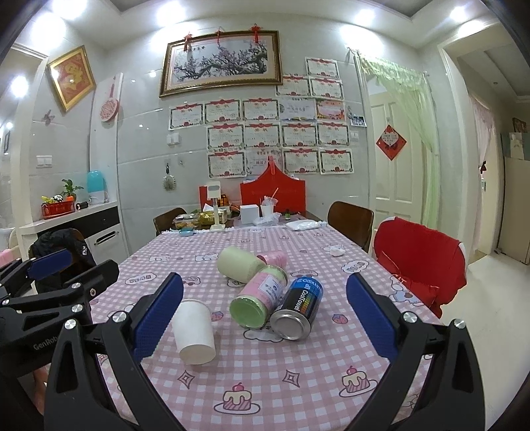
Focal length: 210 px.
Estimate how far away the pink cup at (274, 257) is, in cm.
54.0
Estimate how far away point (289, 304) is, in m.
0.29
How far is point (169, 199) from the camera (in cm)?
145.4
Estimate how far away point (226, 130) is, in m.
1.38
